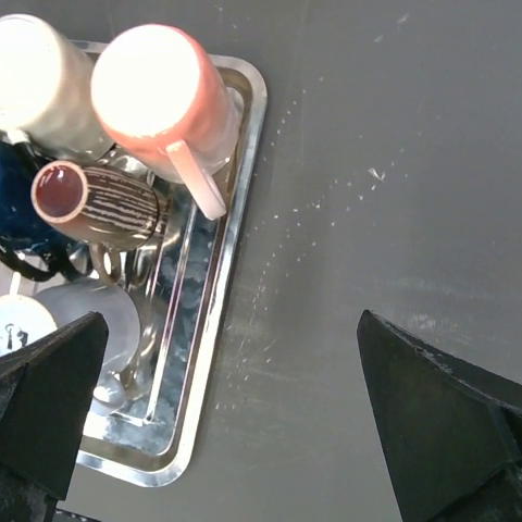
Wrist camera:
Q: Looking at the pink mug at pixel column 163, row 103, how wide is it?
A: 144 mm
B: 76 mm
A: B: 76 mm
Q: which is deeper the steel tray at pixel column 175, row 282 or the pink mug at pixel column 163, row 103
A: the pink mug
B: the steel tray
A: B: the steel tray
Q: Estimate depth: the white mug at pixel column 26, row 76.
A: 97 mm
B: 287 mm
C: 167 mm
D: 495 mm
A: B: 287 mm
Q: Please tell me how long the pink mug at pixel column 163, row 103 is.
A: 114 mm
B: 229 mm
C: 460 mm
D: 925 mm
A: A: 114 mm
